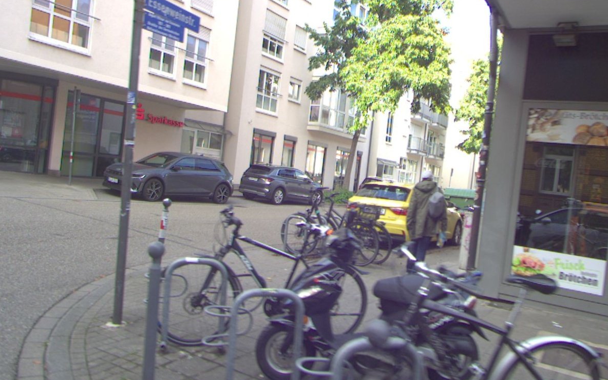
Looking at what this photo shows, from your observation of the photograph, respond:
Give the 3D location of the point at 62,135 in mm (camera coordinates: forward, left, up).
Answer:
(18143, 8321, 1803)

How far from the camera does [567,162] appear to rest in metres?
6.23

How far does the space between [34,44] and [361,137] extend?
72.3ft

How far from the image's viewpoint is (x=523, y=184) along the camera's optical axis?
6367 mm

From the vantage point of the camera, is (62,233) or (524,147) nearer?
(524,147)

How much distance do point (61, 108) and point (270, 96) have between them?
11.1 metres

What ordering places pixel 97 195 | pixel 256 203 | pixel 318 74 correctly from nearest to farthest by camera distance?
pixel 97 195, pixel 256 203, pixel 318 74

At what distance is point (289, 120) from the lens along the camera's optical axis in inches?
1109

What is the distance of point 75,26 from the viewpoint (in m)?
17.5

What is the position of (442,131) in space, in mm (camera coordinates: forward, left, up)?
(47670, -13305, 5434)

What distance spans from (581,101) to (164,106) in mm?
18395

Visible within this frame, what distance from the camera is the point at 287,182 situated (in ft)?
71.1

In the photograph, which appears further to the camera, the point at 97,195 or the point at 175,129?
the point at 175,129

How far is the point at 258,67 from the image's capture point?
83.5ft

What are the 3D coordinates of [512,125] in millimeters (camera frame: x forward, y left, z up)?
(6348, -2693, 799)

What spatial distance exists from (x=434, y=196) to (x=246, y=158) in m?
18.9

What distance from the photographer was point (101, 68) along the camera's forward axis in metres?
16.4

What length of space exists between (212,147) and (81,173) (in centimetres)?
754

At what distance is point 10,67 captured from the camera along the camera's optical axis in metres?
16.3

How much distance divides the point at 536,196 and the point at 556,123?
973 millimetres

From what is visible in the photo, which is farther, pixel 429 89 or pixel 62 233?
pixel 429 89

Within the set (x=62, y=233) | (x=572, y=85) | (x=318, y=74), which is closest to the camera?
(x=572, y=85)

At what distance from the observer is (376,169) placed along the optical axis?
120 ft
